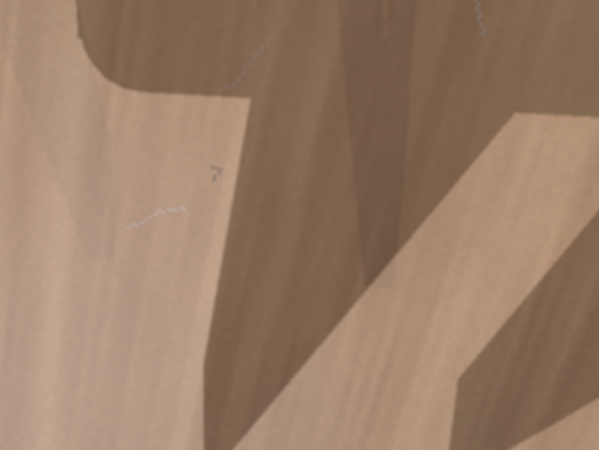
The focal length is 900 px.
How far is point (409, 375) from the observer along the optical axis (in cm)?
11.5

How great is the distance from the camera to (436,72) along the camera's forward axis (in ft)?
0.338

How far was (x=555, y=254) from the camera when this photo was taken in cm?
11.0

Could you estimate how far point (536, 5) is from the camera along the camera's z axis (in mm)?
101

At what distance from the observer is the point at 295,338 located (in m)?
0.113

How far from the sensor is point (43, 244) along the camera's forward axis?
0.109 metres

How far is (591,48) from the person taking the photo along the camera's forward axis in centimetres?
10.2
